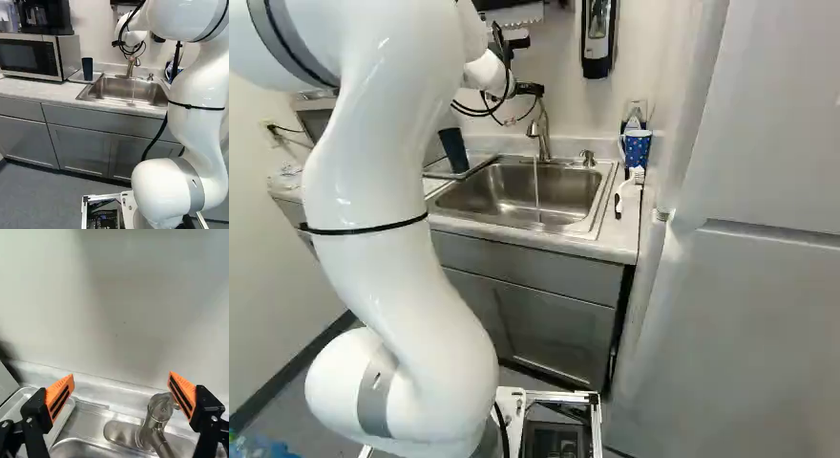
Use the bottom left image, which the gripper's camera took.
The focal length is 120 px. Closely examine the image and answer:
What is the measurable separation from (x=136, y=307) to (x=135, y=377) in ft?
0.682

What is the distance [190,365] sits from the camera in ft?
0.921

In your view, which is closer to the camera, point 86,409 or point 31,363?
point 86,409

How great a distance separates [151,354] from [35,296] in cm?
31.8

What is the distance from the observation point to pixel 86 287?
0.252m

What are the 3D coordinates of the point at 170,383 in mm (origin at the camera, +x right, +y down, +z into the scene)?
(82, 59, 167)

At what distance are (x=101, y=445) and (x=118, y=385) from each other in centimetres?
16.9

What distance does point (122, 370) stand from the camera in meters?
0.353

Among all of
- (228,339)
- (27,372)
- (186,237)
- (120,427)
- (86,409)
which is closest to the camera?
(186,237)

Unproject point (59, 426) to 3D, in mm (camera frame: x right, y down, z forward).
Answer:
(-162, 245, 343)

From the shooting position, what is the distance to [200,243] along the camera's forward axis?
0.554 feet

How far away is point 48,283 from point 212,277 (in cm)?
31.4

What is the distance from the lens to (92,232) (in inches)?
7.90

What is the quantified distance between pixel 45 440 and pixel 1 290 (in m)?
0.418

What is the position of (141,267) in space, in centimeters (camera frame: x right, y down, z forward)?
(4.6, -13.0, 20.6)

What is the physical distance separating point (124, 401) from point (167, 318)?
0.297 metres

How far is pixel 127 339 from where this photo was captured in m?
0.291

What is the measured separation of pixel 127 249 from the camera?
19.9cm

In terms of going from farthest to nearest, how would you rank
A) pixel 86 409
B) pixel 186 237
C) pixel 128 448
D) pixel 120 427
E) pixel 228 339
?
pixel 86 409 → pixel 120 427 → pixel 128 448 → pixel 228 339 → pixel 186 237

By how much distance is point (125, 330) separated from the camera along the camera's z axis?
27.9 centimetres

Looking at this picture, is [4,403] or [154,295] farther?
[4,403]

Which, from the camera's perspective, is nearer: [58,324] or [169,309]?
[169,309]

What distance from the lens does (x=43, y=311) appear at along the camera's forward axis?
31.6cm
